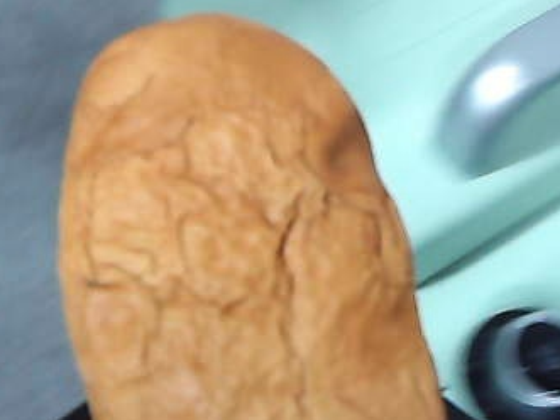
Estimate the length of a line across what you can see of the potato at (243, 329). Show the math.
Actual span ≈ 4.6 cm
Edges: (79, 365), (413, 293)
Apparent span = √((413 - 79)² + (365 - 293)²) = 342 px
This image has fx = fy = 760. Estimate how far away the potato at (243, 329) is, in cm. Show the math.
Depth = focal length × actual span / apparent span = 760 × 4.6 / 342 = 10.2 cm
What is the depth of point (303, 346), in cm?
9.5
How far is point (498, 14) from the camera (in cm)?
29.6
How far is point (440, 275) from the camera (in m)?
0.28
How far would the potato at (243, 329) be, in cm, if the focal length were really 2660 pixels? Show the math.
Depth = focal length × actual span / apparent span = 2660 × 4.6 / 342 = 35.8 cm
